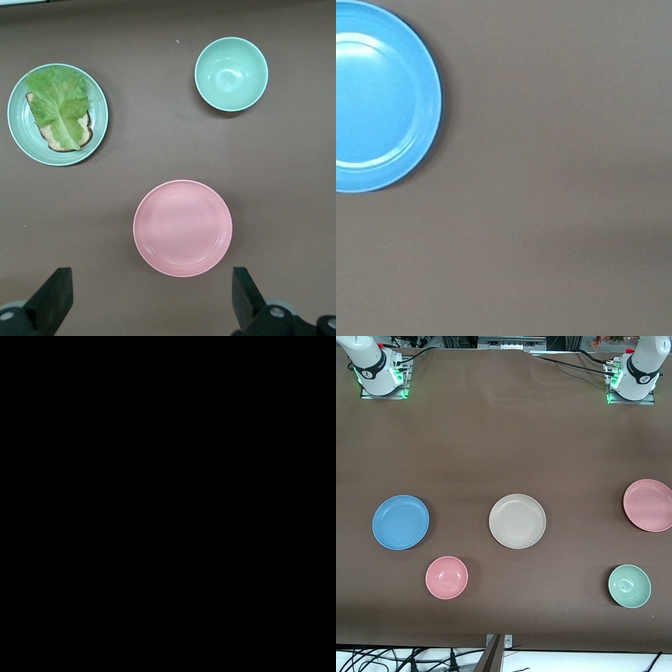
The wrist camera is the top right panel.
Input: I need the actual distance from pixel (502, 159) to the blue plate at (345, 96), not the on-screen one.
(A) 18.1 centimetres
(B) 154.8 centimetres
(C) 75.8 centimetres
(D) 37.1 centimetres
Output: (A)
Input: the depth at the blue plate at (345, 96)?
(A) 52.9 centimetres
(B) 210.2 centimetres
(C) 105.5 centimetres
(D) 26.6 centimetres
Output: (A)
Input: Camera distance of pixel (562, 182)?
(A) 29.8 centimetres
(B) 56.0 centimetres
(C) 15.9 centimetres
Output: (B)
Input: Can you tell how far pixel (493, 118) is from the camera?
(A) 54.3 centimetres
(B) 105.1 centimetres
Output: (A)
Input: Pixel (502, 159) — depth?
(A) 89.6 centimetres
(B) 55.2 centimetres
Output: (B)
